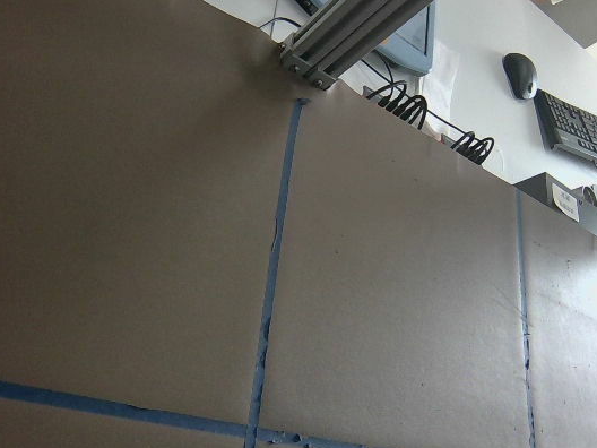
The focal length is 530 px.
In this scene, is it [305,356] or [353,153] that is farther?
[353,153]

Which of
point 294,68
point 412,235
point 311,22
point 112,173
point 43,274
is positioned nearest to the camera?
point 43,274

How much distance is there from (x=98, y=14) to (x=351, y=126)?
0.291m

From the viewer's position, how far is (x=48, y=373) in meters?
0.359

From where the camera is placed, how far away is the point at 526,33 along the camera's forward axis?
1242mm

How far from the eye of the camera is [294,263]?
1.675ft

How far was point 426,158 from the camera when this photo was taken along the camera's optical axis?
0.687m

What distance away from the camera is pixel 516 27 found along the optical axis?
1217mm

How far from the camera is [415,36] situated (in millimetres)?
903

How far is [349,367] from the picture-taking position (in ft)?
1.678

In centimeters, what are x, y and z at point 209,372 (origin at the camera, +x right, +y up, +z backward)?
(-7.2, -12.1, -42.6)

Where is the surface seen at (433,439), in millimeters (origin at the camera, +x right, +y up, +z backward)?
(141, -225, -548)

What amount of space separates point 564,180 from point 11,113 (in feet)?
3.483

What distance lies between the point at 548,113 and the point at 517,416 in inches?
28.97

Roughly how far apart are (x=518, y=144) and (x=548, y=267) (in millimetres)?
350

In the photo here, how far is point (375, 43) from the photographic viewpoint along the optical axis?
533 millimetres

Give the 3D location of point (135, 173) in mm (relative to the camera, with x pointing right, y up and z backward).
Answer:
(-137, 42, -441)

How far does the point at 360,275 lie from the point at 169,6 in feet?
1.086

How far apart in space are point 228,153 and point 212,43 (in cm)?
12.0

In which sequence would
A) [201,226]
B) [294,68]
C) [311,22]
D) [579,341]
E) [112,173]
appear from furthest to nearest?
[579,341], [294,68], [311,22], [201,226], [112,173]

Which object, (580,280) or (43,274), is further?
(580,280)

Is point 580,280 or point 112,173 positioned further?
point 580,280

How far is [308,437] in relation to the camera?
0.462 meters
